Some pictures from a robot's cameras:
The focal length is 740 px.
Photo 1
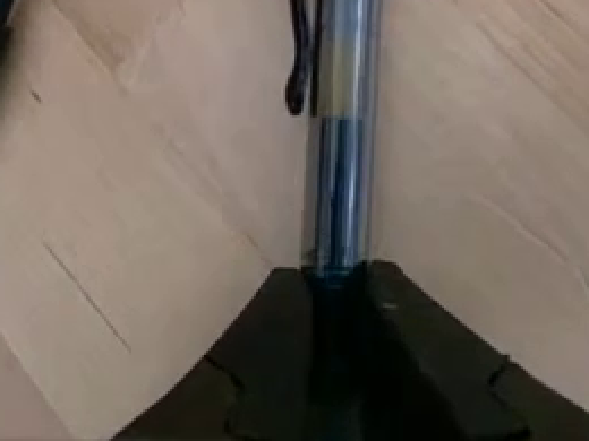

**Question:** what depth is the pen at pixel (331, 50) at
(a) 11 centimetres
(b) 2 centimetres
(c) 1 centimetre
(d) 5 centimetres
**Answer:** a

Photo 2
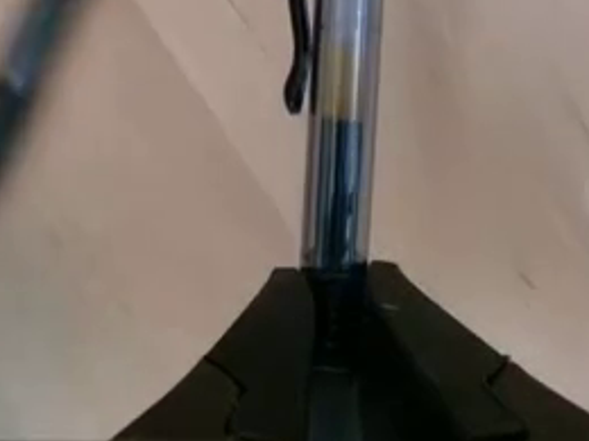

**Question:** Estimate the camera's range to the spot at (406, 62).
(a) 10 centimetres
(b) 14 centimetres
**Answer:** b

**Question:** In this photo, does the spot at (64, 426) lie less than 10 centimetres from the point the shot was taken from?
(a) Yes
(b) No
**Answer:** b

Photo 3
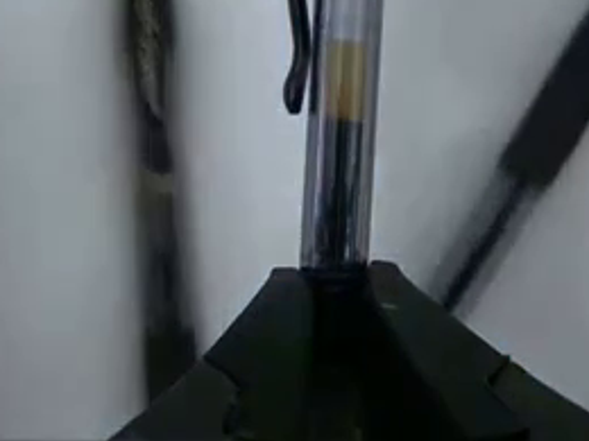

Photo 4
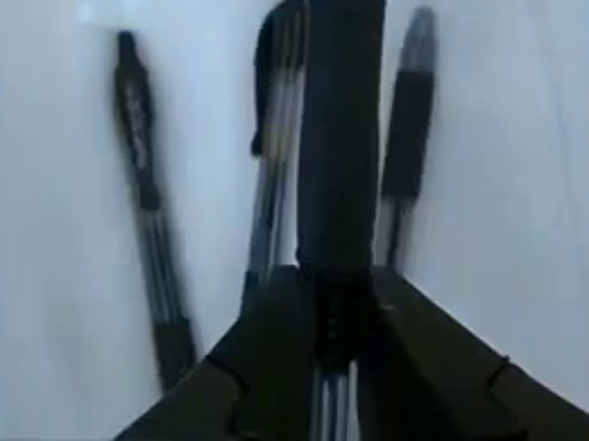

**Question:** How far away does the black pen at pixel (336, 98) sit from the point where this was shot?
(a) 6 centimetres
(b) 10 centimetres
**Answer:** b

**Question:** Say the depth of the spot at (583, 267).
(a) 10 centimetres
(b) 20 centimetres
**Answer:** b

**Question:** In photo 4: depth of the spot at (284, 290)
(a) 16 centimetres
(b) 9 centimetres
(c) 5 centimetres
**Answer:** b

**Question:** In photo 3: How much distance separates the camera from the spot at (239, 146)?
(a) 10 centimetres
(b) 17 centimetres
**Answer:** b

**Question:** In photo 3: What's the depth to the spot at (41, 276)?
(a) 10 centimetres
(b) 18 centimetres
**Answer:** b

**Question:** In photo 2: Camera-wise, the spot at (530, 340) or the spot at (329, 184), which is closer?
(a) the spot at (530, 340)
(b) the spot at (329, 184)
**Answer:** b

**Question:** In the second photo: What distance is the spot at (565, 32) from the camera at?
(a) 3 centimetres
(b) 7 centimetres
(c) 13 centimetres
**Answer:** c

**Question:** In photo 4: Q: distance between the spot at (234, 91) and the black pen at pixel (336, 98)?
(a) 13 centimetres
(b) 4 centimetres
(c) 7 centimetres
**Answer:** a

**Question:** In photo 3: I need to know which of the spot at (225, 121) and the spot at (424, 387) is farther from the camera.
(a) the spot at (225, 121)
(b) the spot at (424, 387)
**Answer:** a

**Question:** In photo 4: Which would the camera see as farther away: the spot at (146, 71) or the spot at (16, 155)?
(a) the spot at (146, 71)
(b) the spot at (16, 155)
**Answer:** a

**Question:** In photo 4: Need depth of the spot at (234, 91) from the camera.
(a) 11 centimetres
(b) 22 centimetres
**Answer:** b

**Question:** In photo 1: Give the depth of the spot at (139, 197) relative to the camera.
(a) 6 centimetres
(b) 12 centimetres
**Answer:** b

